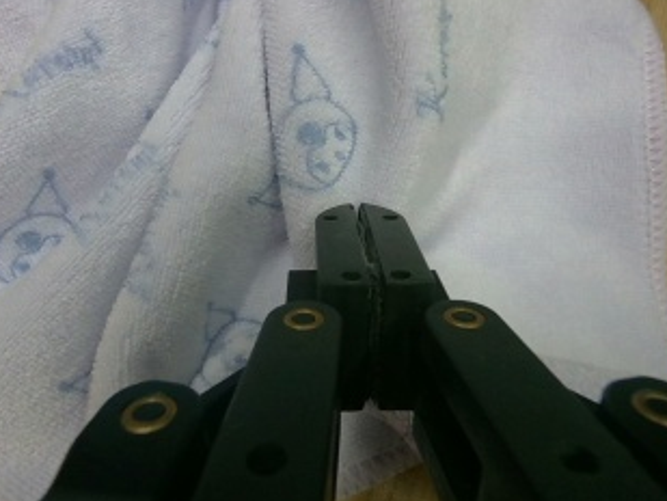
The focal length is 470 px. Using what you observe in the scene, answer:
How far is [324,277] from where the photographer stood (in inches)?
3.16

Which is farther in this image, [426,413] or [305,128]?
[305,128]

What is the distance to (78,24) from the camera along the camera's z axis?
0.098m

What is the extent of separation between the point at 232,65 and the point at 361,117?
1.22 inches

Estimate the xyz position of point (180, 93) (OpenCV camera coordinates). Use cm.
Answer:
(-3.4, -3.5, 10.3)

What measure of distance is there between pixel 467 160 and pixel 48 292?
0.317 ft

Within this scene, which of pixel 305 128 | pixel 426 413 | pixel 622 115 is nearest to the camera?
pixel 426 413

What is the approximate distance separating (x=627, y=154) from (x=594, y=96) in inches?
0.73

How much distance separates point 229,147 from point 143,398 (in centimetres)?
5.7

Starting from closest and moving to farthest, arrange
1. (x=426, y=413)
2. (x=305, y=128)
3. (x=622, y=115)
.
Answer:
1. (x=426, y=413)
2. (x=305, y=128)
3. (x=622, y=115)

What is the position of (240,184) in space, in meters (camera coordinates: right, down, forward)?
(-0.020, -0.014, 0.099)

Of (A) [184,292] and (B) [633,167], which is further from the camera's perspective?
(B) [633,167]

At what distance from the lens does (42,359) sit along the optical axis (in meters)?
0.087

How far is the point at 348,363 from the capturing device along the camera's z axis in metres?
0.080

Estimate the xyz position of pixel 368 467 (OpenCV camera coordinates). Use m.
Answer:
(0.007, 0.043, 0.093)

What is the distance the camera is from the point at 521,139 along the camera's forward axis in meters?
0.121

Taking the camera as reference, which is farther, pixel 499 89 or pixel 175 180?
pixel 499 89

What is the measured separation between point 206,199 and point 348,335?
0.041 metres

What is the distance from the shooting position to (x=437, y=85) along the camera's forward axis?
0.109 meters

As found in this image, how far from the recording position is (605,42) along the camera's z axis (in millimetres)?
132

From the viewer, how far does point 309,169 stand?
103 millimetres

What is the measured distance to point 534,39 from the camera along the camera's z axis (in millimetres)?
130
